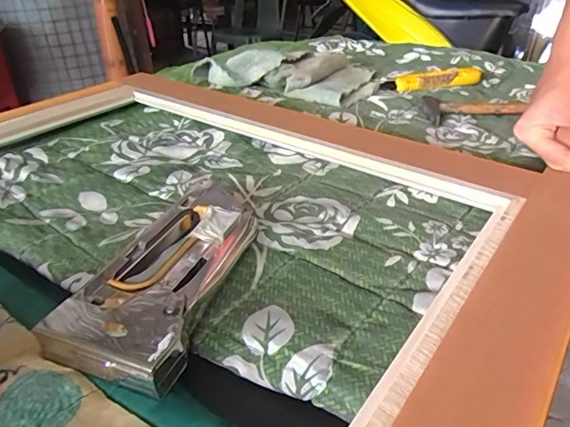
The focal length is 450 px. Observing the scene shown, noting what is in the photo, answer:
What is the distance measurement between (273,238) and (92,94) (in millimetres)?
374

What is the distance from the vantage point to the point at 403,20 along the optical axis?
1889 millimetres

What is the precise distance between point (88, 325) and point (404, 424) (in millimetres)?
166

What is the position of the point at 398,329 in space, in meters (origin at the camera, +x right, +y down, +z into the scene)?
(0.064, 0.066, 0.255)

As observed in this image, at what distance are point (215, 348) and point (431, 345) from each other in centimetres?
11.8

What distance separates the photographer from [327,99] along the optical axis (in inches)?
22.77

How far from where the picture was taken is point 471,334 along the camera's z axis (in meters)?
0.233

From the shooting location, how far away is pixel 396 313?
0.876 feet

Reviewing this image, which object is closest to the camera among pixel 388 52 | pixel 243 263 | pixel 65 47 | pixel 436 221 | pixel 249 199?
pixel 243 263

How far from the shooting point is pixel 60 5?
2.238 meters

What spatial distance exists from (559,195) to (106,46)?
2.311 m

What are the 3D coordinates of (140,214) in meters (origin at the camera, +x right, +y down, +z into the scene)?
(-0.120, 0.001, 0.370)

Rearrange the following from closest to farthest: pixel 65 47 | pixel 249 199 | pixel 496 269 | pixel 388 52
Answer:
pixel 496 269 < pixel 249 199 < pixel 388 52 < pixel 65 47

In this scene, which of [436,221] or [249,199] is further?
[249,199]

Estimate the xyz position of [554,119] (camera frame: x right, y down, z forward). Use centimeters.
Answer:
(23.2, -8.1, 38.5)

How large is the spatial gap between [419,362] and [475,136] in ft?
1.157

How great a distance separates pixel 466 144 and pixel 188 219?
0.303 meters

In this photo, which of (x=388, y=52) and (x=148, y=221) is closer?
(x=148, y=221)

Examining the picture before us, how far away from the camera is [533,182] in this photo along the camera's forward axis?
1.209 ft

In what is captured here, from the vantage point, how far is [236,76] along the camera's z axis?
2.112 ft

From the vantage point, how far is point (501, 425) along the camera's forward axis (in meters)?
0.193

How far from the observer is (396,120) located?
21.34 inches

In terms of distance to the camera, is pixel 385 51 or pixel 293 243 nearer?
pixel 293 243
